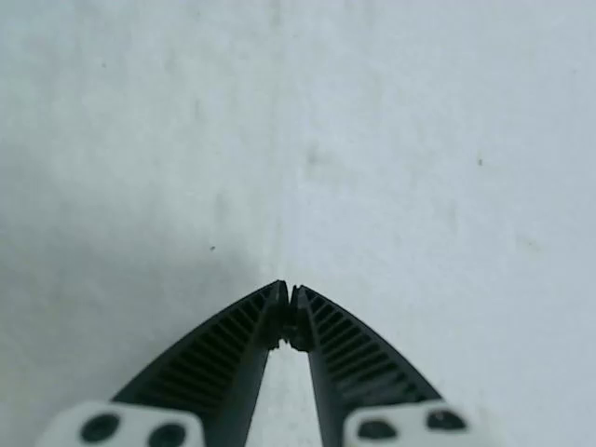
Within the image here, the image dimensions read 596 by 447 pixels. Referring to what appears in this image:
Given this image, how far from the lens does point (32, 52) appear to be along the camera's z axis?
12.5cm

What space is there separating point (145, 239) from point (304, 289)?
5.5 centimetres

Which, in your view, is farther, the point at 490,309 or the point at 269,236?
the point at 490,309

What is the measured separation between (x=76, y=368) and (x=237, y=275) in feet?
0.183

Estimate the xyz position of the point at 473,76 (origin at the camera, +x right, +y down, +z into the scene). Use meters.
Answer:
(0.078, -0.069, 0.199)

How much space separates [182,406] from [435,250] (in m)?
0.134

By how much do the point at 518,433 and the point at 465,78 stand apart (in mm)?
170

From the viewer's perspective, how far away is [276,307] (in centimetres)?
11.7

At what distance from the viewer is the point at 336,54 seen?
0.169 meters

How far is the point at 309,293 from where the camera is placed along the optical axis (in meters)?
0.123

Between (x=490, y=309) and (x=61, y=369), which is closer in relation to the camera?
(x=61, y=369)

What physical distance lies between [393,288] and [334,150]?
0.204 feet

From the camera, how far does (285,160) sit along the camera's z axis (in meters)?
0.158

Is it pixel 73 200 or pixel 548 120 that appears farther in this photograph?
pixel 548 120

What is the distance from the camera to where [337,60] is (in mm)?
169

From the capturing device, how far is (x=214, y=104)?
14.7 cm

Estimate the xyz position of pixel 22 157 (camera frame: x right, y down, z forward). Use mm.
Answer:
(-83, -19, 123)

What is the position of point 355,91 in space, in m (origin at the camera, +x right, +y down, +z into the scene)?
(0.020, -0.054, 0.172)

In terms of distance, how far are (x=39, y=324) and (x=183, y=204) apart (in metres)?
0.055

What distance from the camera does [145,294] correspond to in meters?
0.136

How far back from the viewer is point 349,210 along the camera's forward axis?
169 mm
